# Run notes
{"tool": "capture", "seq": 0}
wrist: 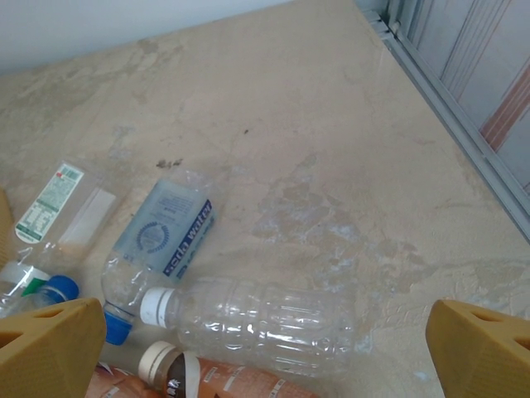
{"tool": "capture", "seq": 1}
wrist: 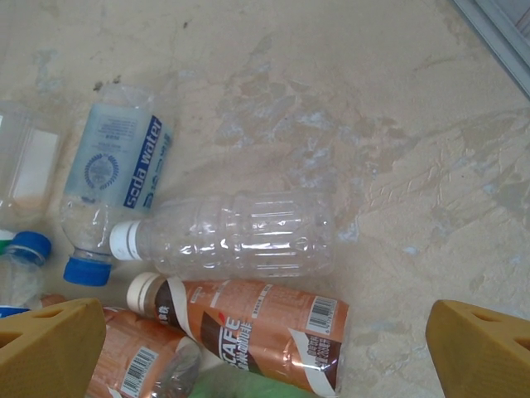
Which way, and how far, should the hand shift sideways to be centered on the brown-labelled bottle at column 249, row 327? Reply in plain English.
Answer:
Compared with the fingertips, the brown-labelled bottle at column 249, row 327 sits off to the side by 0.010 m left.
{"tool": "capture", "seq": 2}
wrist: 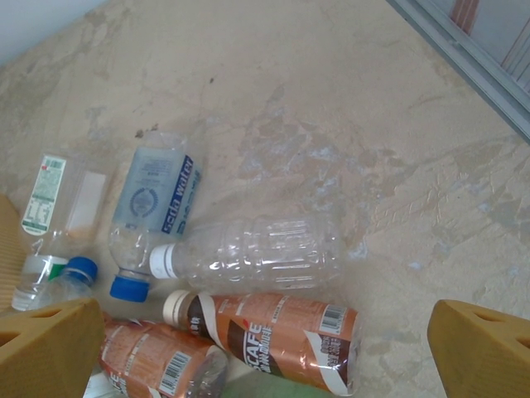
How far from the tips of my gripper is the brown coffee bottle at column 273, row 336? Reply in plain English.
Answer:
The brown coffee bottle at column 273, row 336 lies roughly 0.146 m from the fingertips.
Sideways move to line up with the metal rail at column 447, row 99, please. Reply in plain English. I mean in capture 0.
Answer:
Measured left/right from the fingertips, the metal rail at column 447, row 99 sits 0.241 m right.
